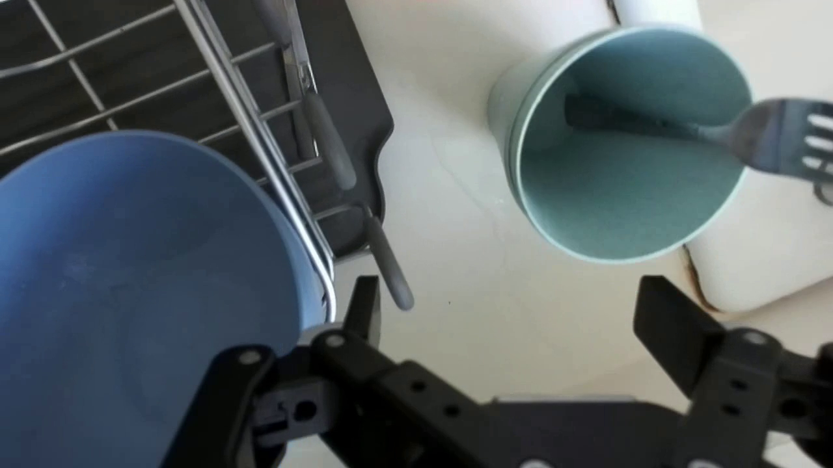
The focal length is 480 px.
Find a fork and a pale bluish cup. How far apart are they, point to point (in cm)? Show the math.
Fork: at (776, 137), depth ≈ 16.1 cm
Pale bluish cup: at (620, 194), depth ≈ 22.2 cm
Offset across the image ≈ 3.0 cm
Depth offset = 22.2 − 16.1 = 6.1 cm
Distance = √(offset across the image² + depth offset²) = √(3.0² + 6.1²) = 6.8 cm
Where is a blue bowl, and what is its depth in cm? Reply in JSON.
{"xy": [157, 275], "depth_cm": 24.8}
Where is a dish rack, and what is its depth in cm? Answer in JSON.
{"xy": [322, 150], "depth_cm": 16.9}
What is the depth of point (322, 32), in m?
0.27
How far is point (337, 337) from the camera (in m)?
0.12
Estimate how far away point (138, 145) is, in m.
0.20
